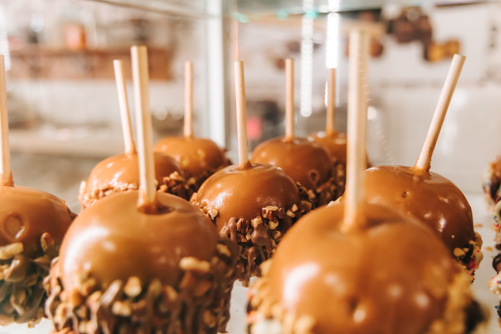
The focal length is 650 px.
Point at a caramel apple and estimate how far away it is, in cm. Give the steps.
Location: (251, 200)
Endpoints: (235, 63), (259, 272)
Size in pixels = √((259 − 235)² + (272 − 63)²) = 210 px
Actual size ≈ 14.1 cm
Depth = focal length × actual size / size in pixels = 650 × 14.1 / 210 = 43.6 cm
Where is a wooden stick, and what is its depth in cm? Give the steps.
Location: (355, 127)
Endpoints: (352, 228), (360, 30)
Size in pixels = √((360 − 352)² + (228 − 30)²) = 198 px
Actual size ≈ 9.3 cm
Depth = focal length × actual size / size in pixels = 650 × 9.3 / 198 = 30.5 cm
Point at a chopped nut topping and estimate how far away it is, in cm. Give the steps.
Location: (194, 265)
Endpoints: (179, 262), (210, 268)
Size in pixels = √((210 − 179)² + (268 − 262)²) = 32 px
Actual size ≈ 1.6 cm
Depth = focal length × actual size / size in pixels = 650 × 1.6 / 32 = 32.5 cm
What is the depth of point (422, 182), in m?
0.409
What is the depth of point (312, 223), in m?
0.321
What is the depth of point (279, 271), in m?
0.315
